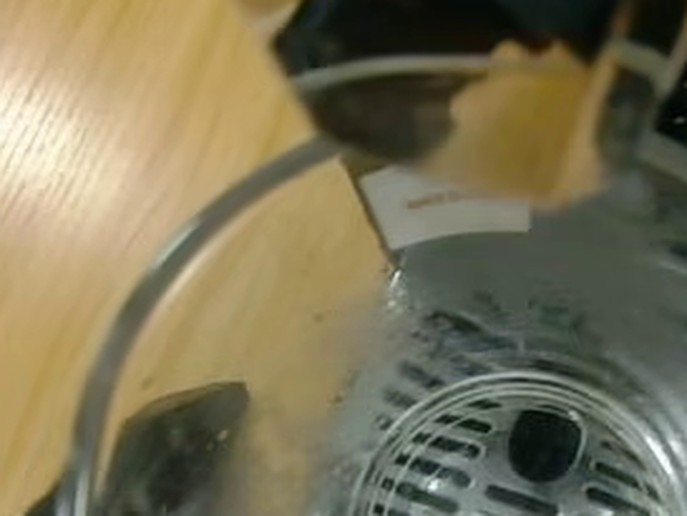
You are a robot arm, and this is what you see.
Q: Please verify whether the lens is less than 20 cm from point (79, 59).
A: No.
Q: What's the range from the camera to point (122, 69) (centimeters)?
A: Somewhere near 23.8 cm.
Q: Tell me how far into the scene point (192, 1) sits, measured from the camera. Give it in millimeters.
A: Estimated at 242 mm.
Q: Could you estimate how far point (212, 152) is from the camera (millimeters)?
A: Point (212, 152) sits about 219 mm away.
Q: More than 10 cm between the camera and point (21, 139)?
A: Yes.
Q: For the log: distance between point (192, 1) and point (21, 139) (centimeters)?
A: Straight line: 6.0 cm.
